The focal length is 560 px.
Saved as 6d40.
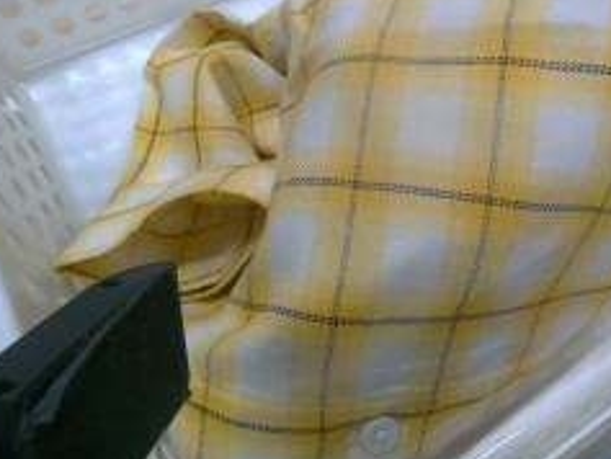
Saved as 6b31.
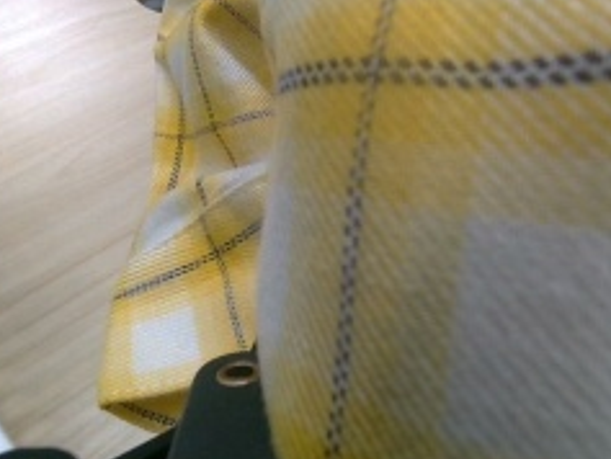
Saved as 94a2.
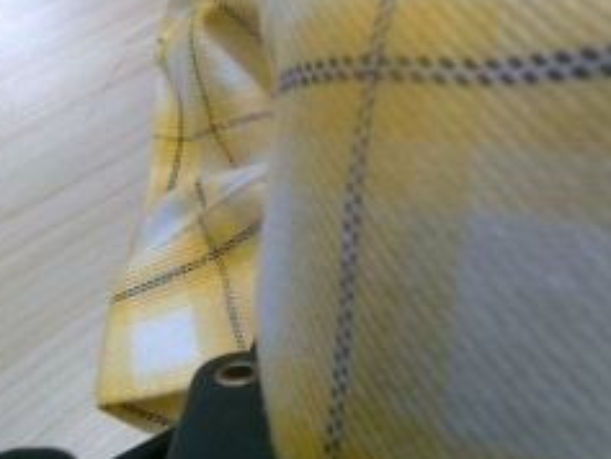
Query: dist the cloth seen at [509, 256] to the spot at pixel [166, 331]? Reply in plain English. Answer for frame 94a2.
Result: Just about 90 mm.
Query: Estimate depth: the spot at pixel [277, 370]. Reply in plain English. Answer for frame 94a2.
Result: I'd estimate 70 mm.
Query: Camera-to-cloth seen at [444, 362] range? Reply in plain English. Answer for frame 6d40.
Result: That's 133 mm.
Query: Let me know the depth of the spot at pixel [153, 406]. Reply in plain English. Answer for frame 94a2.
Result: Around 123 mm.
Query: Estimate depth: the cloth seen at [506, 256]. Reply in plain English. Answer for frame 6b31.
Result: It's 52 mm away.
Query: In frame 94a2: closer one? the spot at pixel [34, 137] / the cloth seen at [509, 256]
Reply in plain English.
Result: That would be the cloth seen at [509, 256].
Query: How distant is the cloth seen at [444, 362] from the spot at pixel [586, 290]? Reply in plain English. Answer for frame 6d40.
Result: That's roughly 47 mm.
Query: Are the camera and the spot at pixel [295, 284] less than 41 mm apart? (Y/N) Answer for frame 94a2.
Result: N
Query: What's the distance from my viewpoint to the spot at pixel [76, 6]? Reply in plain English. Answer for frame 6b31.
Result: It's about 370 mm away.
